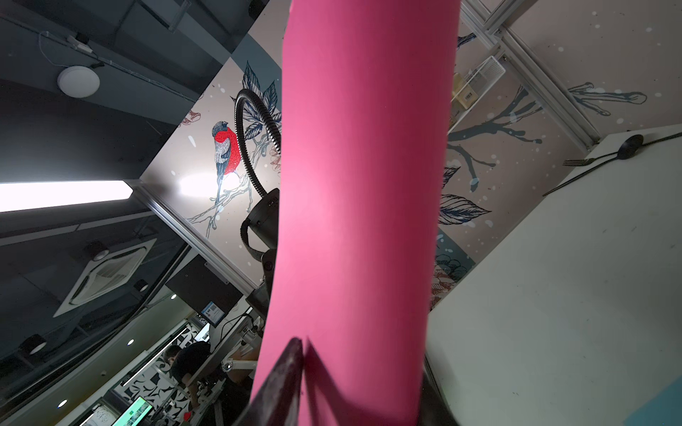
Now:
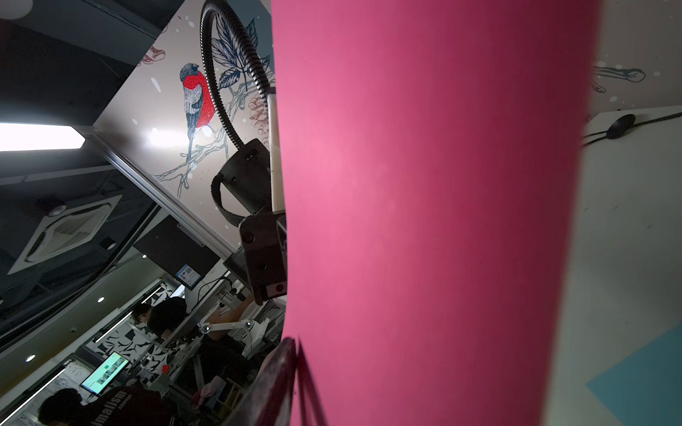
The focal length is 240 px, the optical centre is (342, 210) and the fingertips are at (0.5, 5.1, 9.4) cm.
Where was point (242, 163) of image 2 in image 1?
[265, 209]
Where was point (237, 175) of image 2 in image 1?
[261, 219]
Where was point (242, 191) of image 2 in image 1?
[265, 232]
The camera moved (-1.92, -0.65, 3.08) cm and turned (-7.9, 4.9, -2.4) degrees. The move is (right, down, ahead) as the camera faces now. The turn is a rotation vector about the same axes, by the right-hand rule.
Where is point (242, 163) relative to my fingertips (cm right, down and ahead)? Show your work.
In image 1: (265, 209)
Lens distortion: small
Without the rotation = (265, 209) rotated by (7.9, -4.9, 2.4) degrees = (241, 171)
Shift in y = 171 - 163 = 8 px, too small to triangulate
Estimated depth: about 23.8 cm
Right of the camera: about -9.9 cm
Down from the camera: about -4.3 cm
Offset = (right, down, depth) - fingertips = (-9.9, -4.3, 23.8) - (0.5, 5.1, 9.4) = (-10.4, -9.4, 14.4) cm
Between the fingers? no
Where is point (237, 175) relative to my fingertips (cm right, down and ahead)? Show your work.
In image 1: (261, 219)
Lens distortion: small
Without the rotation = (261, 219) rotated by (7.9, -4.9, 2.4) degrees = (237, 182)
Shift in y = 182 - 175 = 7 px, too small to triangulate
Estimated depth: about 24.0 cm
Right of the camera: about -10.5 cm
Down from the camera: about -3.3 cm
Offset = (right, down, depth) - fingertips = (-10.5, -3.3, 24.0) - (0.5, 5.1, 9.4) = (-11.0, -8.4, 14.6) cm
Between the fingers? no
